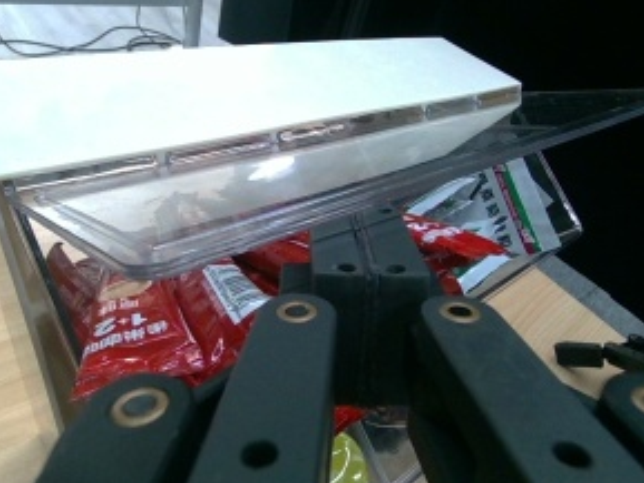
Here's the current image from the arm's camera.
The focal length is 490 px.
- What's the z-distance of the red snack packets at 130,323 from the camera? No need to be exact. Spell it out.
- Twelve centimetres.
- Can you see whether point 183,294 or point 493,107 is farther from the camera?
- Point 493,107.
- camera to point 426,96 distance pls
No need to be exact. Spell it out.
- Twenty-four centimetres.
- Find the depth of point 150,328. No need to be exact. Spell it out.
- Twelve centimetres.
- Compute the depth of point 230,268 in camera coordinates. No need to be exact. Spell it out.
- Fifteen centimetres.
